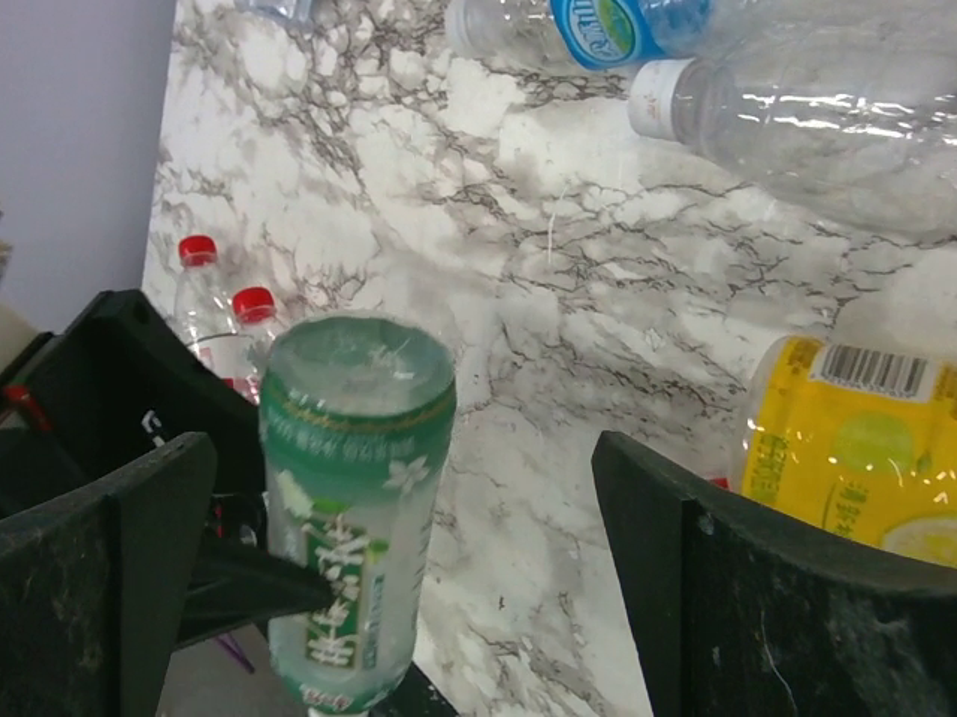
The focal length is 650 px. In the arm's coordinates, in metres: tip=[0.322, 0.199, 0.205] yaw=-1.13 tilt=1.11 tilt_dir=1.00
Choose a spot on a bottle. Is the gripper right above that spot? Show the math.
Bottle: at (356, 414)
Spot straight below the gripper: (731, 396)
Gap right in the picture ≈ -0.038 m
Gap up in the picture ≈ 0.002 m
Picture right, in the arm's axes = (cos(yaw), sin(yaw)) = (cos(-1.13), sin(-1.13)) = (0.427, -0.904)
Picture up, in the arm's axes = (-sin(yaw), cos(yaw)) = (0.904, 0.427)
Move = gap right × picture right + gap up × picture up = -0.038 × (0.427, -0.904) + 0.002 × (0.904, 0.427) = (-0.014, 0.035) m
Goal = tip + move = (0.322, 0.199) + (-0.014, 0.035) = (0.308, 0.234) m
Distance to move = √((-0.014)² + 0.035²) = 0.038 m
Lined up (within 0.02 m)? 0.038 ≥ 0.02, so no
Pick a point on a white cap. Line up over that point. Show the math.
White cap: at (655, 81)
Spot straight below the gripper: (731, 396)
Gap right in the picture ≈ -0.010 m
Gap up in the picture ≈ 0.125 m
Picture right, in the arm's axes = (cos(yaw), sin(yaw)) = (cos(-1.13), sin(-1.13)) = (0.427, -0.904)
Picture up, in the arm's axes = (-sin(yaw), cos(yaw)) = (0.904, 0.427)
Move = gap right × picture right + gap up × picture up = -0.010 × (0.427, -0.904) + 0.125 × (0.904, 0.427) = (0.109, 0.062) m
Goal = tip + move = (0.322, 0.199) + (0.109, 0.062) = (0.431, 0.261) m
Distance to move = √(0.109² + 0.062²) = 0.125 m
Lined up to begin with (within 0.02 m)? 0.125 ≥ 0.02, so no
